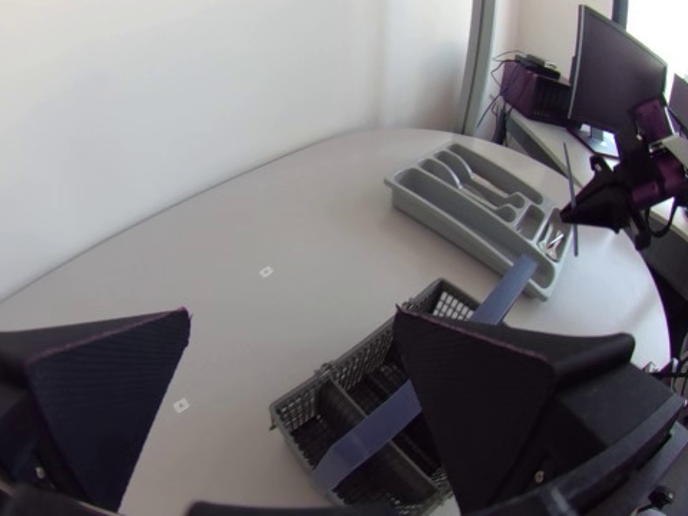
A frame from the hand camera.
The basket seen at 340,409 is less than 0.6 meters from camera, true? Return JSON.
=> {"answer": true}
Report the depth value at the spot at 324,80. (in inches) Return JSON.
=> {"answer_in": 28}
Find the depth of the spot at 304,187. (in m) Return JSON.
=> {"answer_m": 0.65}
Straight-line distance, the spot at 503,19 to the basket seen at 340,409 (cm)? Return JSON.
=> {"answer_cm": 197}
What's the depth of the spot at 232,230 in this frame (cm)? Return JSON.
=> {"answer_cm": 54}
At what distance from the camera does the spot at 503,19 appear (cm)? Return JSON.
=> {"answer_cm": 128}
